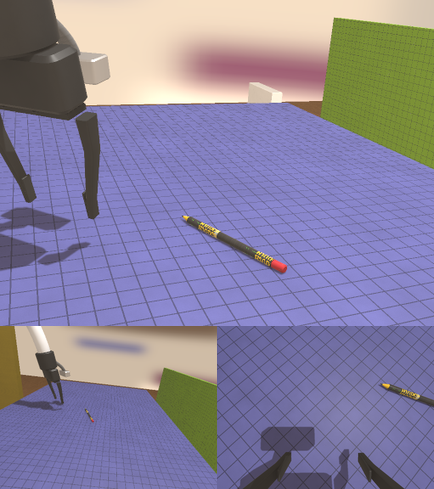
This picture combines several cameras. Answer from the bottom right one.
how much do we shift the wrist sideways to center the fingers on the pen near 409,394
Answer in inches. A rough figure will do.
right: 5in

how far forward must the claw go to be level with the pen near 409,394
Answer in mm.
approximately 44mm

